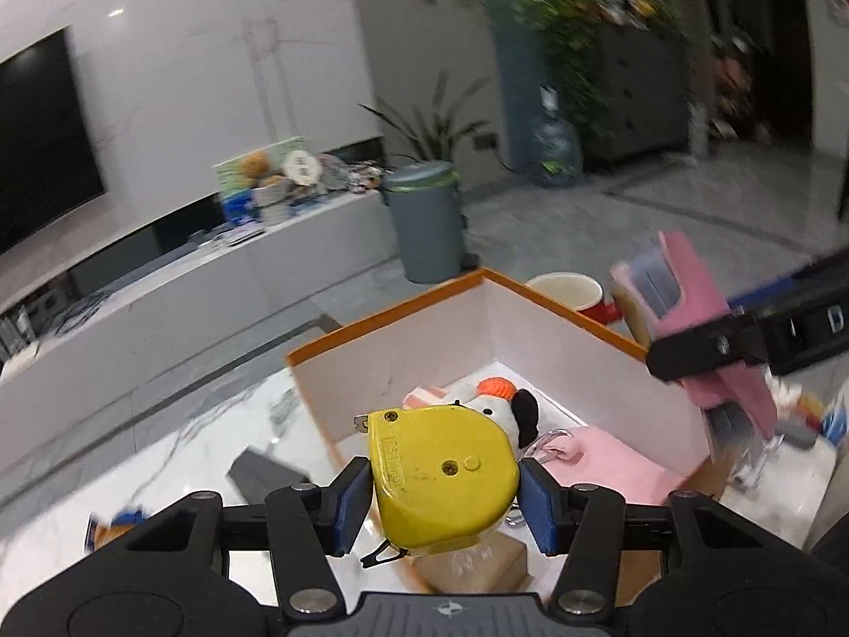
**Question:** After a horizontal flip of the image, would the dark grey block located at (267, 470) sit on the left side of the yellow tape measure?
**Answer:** no

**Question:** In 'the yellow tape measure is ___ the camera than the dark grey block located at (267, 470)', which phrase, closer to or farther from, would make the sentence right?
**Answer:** closer to

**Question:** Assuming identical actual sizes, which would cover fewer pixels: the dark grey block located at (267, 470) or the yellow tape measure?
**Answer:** the dark grey block

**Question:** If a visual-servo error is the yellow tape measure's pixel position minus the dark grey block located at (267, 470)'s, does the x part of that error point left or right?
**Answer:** right

